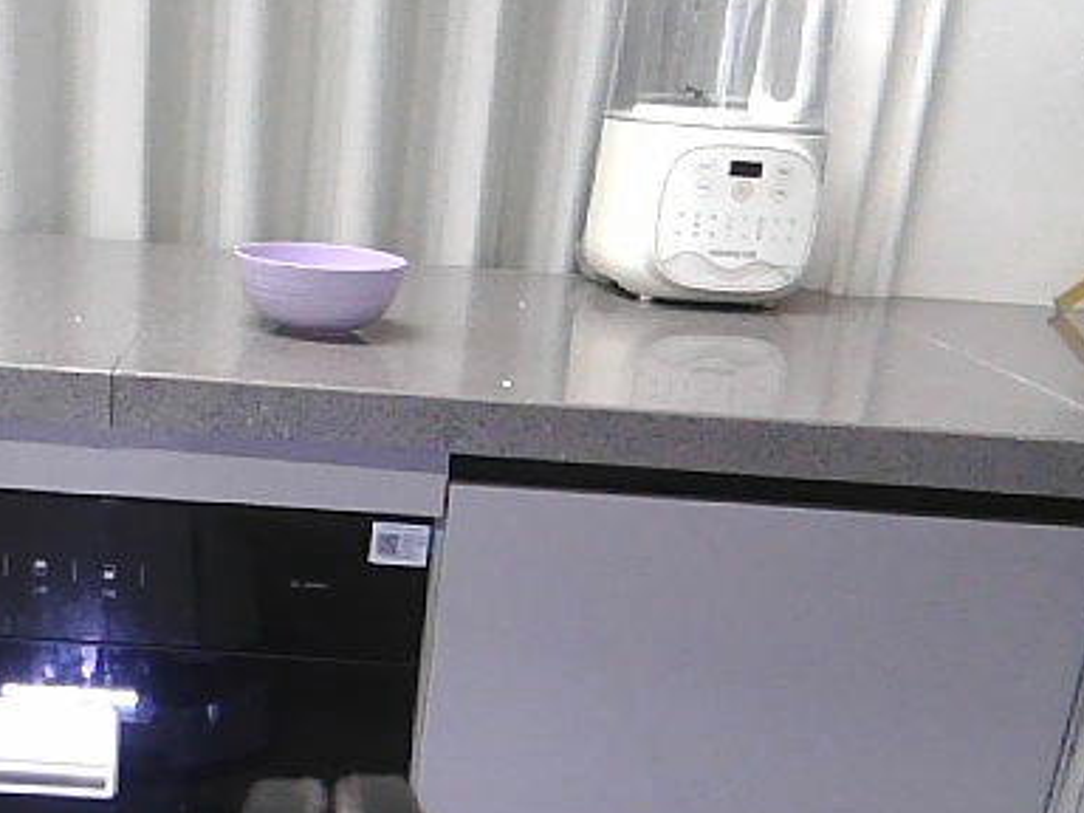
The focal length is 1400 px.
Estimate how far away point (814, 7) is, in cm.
128.1
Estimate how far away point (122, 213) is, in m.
1.516
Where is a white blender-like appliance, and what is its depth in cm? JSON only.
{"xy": [704, 210], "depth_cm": 129.9}
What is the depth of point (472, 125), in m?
1.491
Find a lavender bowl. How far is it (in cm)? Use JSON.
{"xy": [314, 286], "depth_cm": 102.4}
